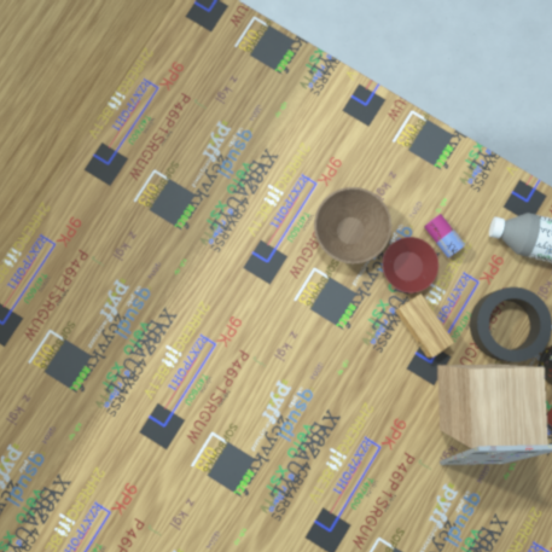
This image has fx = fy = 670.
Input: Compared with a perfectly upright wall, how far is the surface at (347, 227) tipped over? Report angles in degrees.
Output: 90
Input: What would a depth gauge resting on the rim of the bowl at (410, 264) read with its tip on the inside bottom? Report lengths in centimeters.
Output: 2.3
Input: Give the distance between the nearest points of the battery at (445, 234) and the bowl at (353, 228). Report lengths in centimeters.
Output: 6.1
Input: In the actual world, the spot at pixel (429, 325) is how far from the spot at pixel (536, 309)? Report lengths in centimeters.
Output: 16.0
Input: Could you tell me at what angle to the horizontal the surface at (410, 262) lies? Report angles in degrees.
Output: 0
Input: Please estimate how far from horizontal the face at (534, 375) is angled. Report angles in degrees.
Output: 1
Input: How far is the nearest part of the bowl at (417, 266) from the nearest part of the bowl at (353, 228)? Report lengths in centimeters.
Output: 1.3
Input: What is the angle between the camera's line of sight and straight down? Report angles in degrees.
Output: 7
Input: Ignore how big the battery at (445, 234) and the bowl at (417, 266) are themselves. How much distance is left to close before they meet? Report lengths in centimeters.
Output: 1.4
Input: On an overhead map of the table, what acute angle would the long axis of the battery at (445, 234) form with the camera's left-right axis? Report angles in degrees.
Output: 53
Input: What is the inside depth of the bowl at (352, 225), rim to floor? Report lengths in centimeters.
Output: 4.8
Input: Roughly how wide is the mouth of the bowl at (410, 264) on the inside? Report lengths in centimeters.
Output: 8.3
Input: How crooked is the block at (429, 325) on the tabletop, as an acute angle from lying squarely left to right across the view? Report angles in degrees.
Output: 56
